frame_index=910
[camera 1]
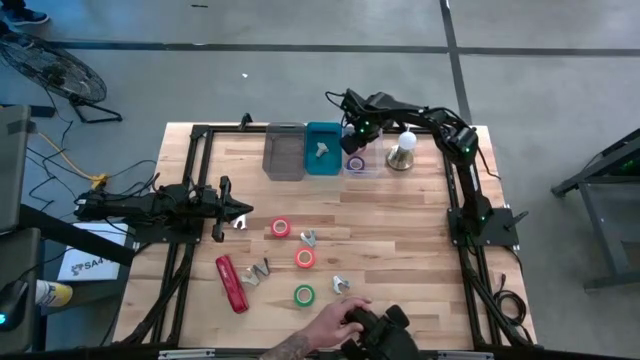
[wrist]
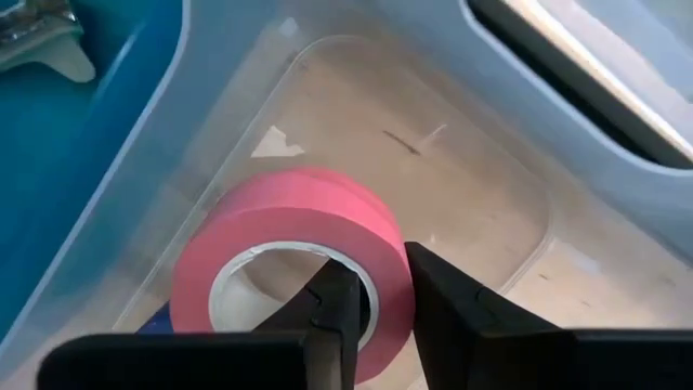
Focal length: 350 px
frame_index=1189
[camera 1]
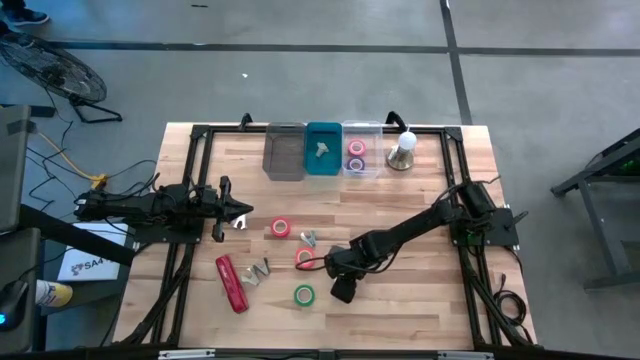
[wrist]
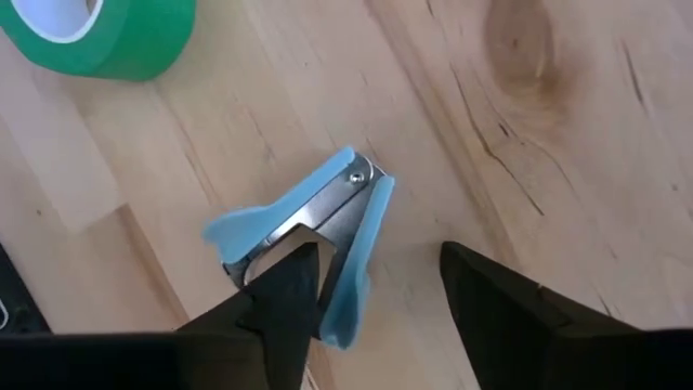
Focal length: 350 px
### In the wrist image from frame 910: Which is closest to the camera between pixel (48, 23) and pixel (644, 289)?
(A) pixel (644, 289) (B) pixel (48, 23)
(B)

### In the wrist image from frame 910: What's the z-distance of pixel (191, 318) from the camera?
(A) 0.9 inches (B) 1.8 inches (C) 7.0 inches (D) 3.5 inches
(D)

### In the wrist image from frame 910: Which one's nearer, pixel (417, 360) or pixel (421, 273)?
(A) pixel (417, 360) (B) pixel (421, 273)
(B)

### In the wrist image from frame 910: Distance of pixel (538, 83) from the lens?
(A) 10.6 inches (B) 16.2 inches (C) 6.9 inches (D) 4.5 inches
(D)

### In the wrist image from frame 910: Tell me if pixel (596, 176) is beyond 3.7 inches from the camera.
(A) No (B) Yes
(B)

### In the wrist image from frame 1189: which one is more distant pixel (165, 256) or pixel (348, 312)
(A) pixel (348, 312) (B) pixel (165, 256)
(B)

